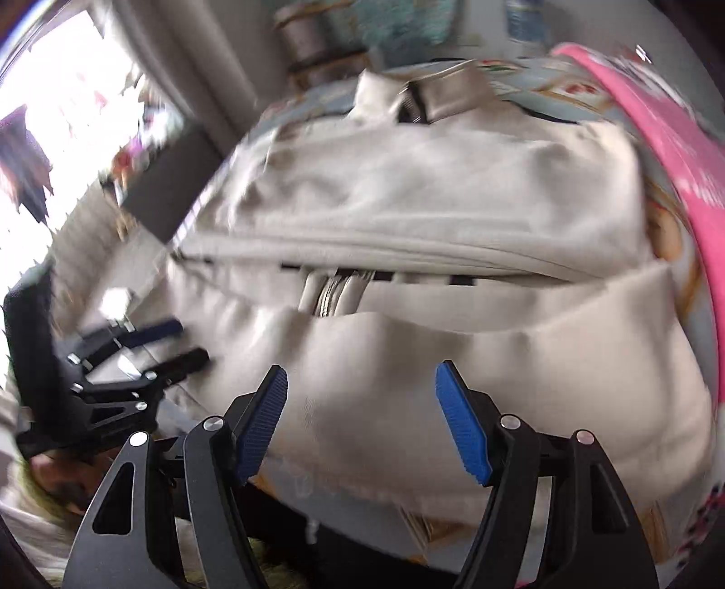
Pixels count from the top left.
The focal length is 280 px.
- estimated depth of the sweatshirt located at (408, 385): 15 centimeters
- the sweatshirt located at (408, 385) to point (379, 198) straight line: 15 centimeters
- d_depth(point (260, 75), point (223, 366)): 98 centimeters
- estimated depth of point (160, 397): 15 centimeters
